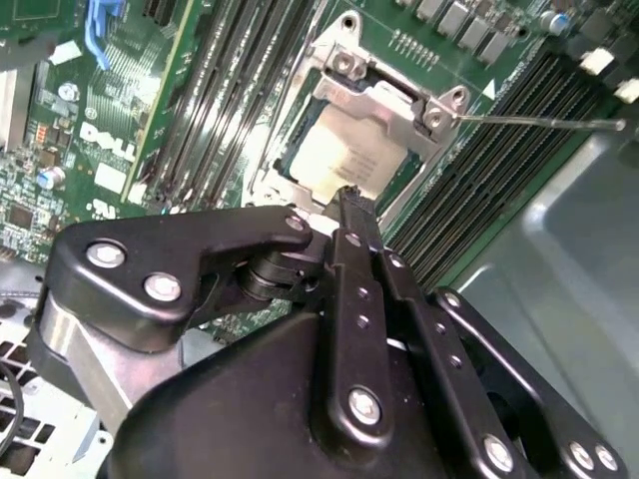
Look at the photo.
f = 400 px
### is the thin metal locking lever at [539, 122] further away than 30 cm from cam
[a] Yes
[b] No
b

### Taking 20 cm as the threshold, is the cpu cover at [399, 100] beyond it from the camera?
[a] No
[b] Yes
a

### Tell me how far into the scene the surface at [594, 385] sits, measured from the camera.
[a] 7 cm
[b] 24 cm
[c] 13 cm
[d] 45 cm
c

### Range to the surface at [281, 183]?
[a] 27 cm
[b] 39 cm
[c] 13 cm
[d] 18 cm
d

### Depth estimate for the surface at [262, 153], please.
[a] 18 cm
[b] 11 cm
a

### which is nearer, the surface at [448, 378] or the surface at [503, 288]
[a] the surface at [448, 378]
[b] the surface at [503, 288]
a

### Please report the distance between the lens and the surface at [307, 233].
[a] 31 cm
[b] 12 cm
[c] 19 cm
b

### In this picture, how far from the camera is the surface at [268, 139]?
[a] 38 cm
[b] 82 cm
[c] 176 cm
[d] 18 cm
d

